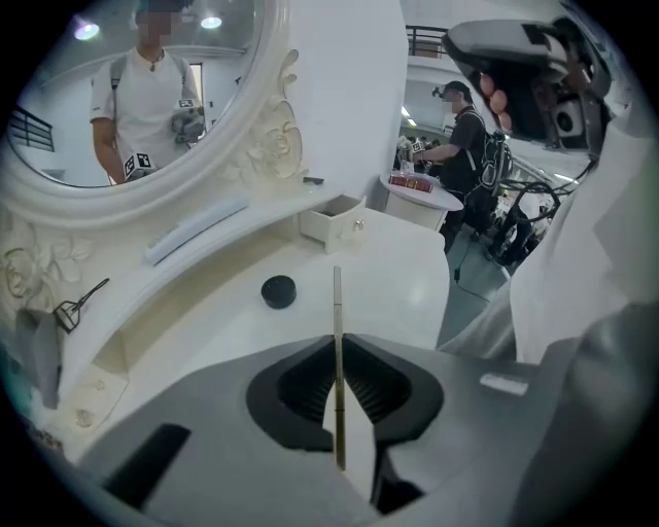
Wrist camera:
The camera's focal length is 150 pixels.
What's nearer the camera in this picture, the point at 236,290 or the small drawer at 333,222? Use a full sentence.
The nearer to the camera, of the point at 236,290 and the small drawer at 333,222, is the point at 236,290.

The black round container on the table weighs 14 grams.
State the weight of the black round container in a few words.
14 grams

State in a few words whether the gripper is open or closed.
Appears closed

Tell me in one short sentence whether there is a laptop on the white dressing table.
No, there is no laptop on the dressing table.

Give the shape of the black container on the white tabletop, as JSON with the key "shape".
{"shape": "round"}

